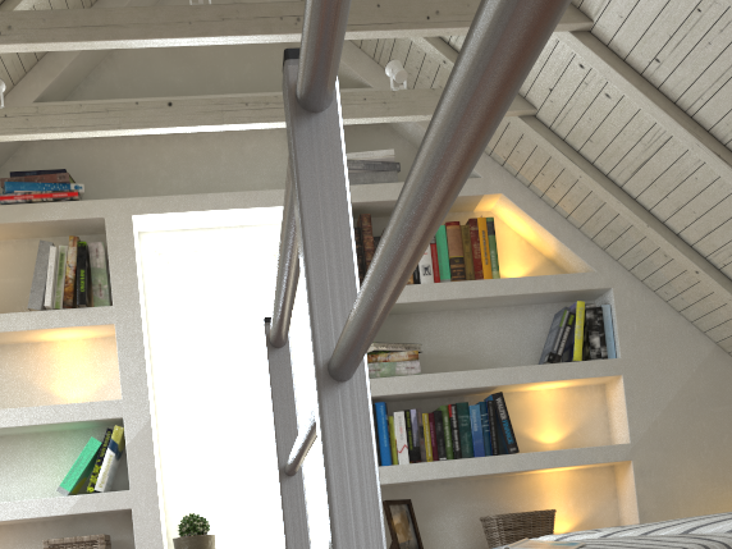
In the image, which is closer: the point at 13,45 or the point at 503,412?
the point at 13,45

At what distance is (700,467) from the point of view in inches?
162

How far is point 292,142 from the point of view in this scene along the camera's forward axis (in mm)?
714

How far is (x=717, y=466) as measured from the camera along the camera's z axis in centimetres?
413

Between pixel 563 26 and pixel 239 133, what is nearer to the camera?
pixel 563 26

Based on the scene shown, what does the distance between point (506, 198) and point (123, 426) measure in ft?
5.42

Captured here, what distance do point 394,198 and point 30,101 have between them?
1.33m

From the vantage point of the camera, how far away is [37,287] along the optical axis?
4.05m

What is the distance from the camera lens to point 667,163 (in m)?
3.52

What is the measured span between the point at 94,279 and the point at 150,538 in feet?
3.08

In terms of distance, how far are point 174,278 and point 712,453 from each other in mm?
2147

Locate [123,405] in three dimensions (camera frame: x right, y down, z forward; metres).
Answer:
(-0.85, 0.46, 3.96)

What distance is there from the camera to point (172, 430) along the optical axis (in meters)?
4.23

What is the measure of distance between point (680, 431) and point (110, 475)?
6.88 ft

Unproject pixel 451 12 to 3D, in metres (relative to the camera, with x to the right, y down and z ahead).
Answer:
(0.23, -0.69, 3.20)

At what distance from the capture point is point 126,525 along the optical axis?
4.05 meters

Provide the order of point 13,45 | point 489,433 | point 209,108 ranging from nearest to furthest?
point 13,45 → point 209,108 → point 489,433

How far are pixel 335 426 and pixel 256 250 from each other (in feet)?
12.5

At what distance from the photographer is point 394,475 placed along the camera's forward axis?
4001mm

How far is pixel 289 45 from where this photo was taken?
4.57m

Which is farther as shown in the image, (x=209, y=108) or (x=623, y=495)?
(x=623, y=495)

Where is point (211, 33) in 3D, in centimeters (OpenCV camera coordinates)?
(-40, -61, 311)

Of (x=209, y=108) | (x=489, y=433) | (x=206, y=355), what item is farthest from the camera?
(x=206, y=355)
